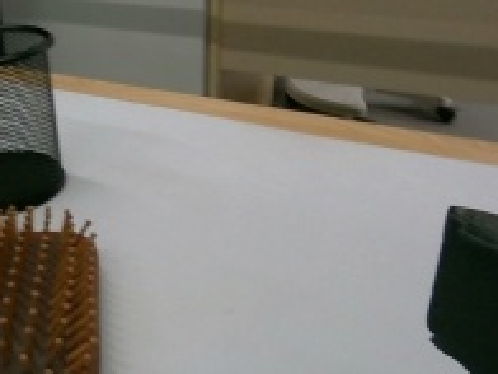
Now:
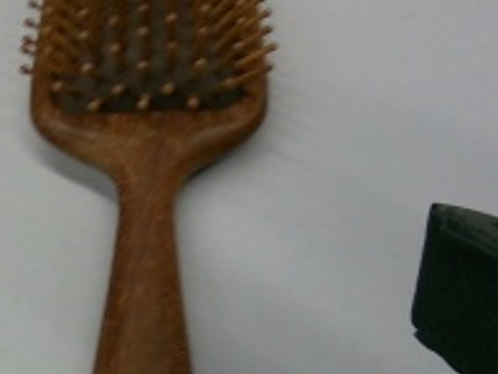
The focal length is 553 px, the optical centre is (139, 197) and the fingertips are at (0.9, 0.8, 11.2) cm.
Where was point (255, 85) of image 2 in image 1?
out of view
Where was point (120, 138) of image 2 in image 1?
out of view
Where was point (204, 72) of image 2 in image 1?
[33, 365]
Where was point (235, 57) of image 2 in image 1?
[63, 351]
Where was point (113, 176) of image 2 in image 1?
out of view
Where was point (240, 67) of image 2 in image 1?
[70, 359]
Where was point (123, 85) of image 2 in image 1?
out of view
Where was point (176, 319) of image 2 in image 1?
out of view
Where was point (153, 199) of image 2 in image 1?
out of view
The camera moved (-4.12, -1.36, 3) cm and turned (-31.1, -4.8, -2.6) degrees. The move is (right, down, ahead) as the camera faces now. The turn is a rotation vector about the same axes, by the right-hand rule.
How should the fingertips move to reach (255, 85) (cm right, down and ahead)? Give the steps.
Match in image 1: out of view, so can't triangulate
Depth ≈ 18.1 cm
Right of the camera = (x - centre x) × depth / focal length = (255 - 139) × 18.1 / 553 = 3.8 cm
Down from the camera = (y - centre y) × depth / focal length = (85 - 197) × 18.1 / 553 = -3.7 cm
From the fingertips = (right, down, depth) - fingertips = (3.8, -3.7, 18.1) - (0.9, 0.8, 11.2) = (2.9, -4.5, 6.9) cm
Would closing now pinch that exact spot? no
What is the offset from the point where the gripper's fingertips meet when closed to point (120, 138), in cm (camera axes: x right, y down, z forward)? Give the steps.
Match in image 1: out of view, so can't triangulate
Depth ≈ 17.6 cm
Right of the camera = (x - centre x) × depth / focal length = (120 - 139) × 17.6 / 553 = -0.6 cm
Down from the camera = (y - centre y) × depth / focal length = (138 - 197) × 17.6 / 553 = -1.9 cm
From the fingertips = (right, down, depth) - fingertips = (-0.6, -1.9, 17.6) - (0.9, 0.8, 11.2) = (-1.5, -2.7, 6.4) cm
Would closing now pinch that exact spot? no
